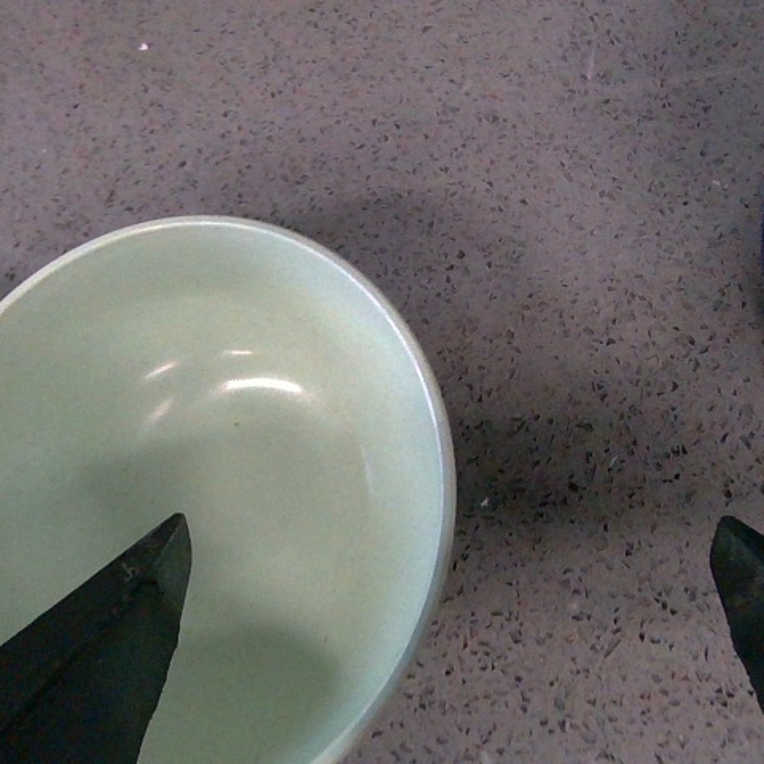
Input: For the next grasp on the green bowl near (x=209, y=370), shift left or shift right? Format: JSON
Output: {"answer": "left"}
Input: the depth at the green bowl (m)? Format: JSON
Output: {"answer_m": 0.184}
